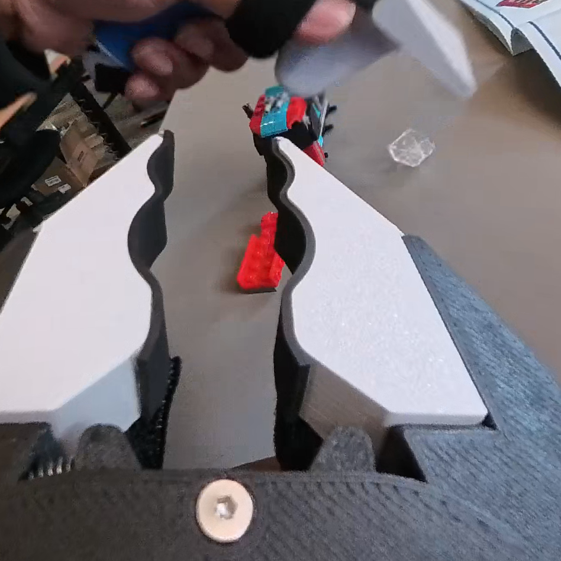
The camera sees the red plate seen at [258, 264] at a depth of 0.246 m.
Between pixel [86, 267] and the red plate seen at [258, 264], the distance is 0.165 m.
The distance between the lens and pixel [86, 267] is 0.083 m.
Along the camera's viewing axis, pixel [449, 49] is 0.173 m out.
